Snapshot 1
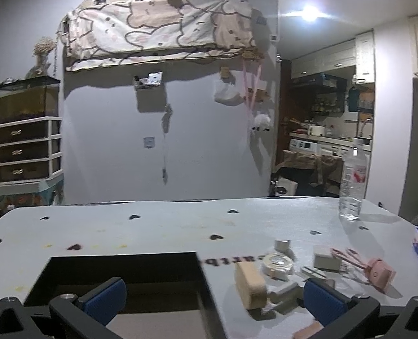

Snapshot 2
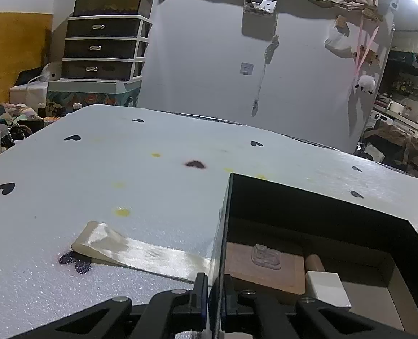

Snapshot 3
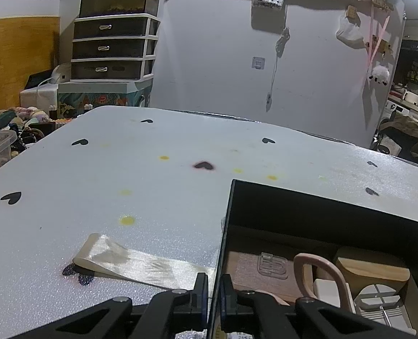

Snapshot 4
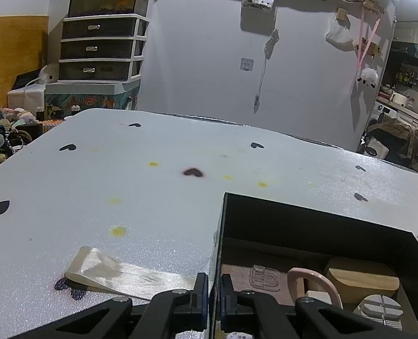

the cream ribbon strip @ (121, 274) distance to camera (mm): 196
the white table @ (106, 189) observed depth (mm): 310
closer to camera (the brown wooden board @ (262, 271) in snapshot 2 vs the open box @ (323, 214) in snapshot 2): brown wooden board
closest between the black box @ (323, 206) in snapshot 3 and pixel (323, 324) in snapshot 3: pixel (323, 324) in snapshot 3
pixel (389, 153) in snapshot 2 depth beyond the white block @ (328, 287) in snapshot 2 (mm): 968
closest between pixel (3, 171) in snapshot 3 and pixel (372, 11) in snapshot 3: pixel (3, 171) in snapshot 3
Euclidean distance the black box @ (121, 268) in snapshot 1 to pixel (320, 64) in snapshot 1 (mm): 3148
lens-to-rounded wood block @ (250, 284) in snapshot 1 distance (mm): 305
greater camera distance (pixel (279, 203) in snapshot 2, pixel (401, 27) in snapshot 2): pixel (401, 27) in snapshot 2
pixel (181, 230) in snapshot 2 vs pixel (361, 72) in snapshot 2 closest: pixel (181, 230) in snapshot 2
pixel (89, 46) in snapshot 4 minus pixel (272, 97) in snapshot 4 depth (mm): -278
